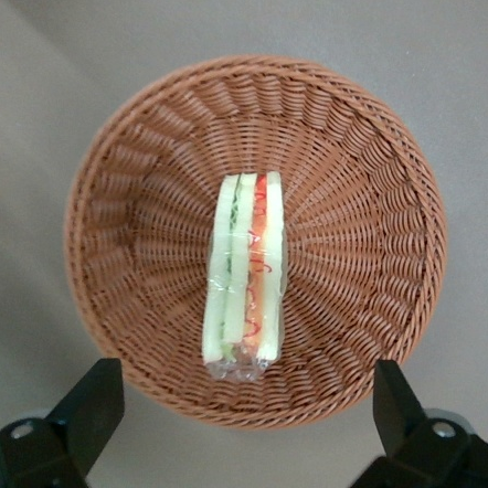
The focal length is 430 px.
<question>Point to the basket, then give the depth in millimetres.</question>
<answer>(369, 180), 363 mm</answer>
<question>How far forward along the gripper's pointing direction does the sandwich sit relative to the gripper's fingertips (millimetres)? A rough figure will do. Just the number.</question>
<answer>117</answer>
